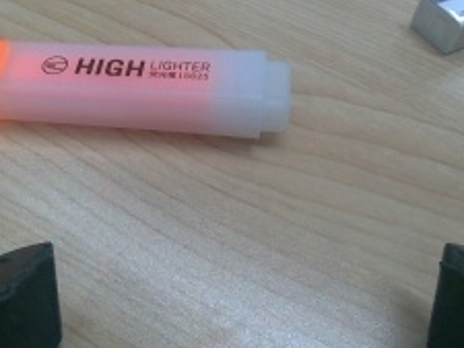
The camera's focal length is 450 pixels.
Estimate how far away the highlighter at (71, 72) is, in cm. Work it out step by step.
Real size ≈ 2.2 cm
Edges: (68, 123), (74, 45)
Size in the image = √((74 − 68)² + (123 − 45)²) = 78 px
Depth = focal length × real size / size in the image = 450 × 2.2 / 78 = 12.7 cm
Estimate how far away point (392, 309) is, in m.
0.103
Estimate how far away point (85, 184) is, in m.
0.121
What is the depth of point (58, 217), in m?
0.116
